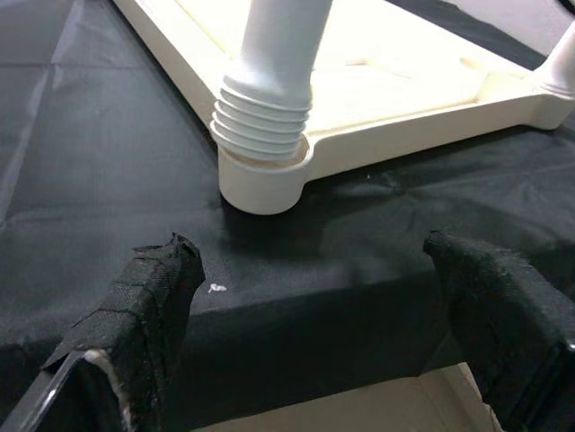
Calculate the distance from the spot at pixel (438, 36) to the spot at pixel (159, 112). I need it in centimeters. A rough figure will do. 30 centimeters
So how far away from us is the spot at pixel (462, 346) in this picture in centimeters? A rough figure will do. 9 centimeters
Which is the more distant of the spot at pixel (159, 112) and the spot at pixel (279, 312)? The spot at pixel (159, 112)
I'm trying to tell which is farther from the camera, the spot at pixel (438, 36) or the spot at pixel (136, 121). The spot at pixel (438, 36)
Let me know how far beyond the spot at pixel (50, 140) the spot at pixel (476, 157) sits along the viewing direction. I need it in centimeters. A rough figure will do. 6 centimeters
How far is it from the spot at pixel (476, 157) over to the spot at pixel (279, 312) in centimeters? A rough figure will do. 20 centimeters
